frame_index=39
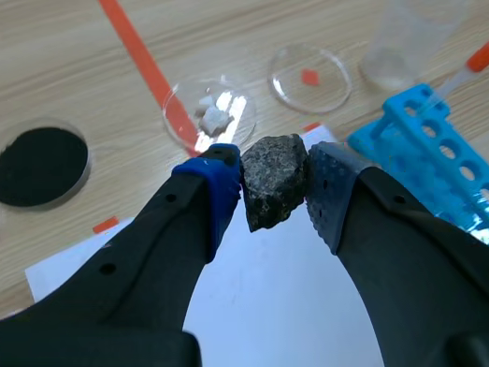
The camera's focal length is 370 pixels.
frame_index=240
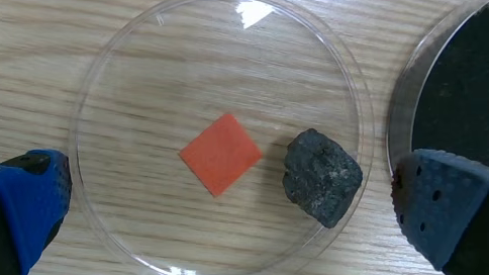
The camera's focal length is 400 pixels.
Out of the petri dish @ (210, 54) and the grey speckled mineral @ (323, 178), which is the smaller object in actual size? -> the grey speckled mineral
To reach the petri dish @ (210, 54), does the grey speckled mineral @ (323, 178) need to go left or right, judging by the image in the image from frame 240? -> left
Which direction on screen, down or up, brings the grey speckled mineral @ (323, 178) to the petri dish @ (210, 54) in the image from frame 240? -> up
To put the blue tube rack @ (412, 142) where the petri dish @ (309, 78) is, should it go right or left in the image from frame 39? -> left
